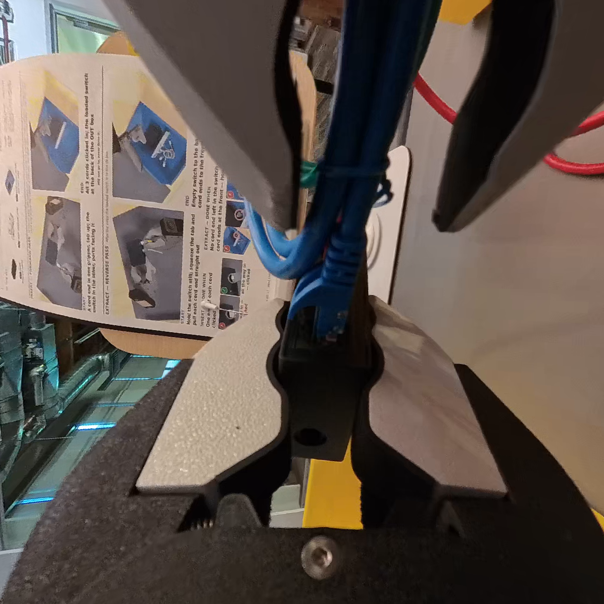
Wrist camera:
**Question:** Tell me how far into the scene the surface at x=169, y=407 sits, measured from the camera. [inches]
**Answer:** approx. 3.1 in

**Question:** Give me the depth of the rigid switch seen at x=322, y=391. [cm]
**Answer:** approx. 9.0 cm

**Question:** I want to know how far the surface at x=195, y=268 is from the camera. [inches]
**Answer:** approx. 15.4 in

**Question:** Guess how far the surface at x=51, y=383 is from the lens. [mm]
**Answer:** approx. 4078 mm

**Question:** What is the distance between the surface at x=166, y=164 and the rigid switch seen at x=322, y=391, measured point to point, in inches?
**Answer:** approx. 14.5 in

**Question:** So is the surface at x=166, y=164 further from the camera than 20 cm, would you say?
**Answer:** yes

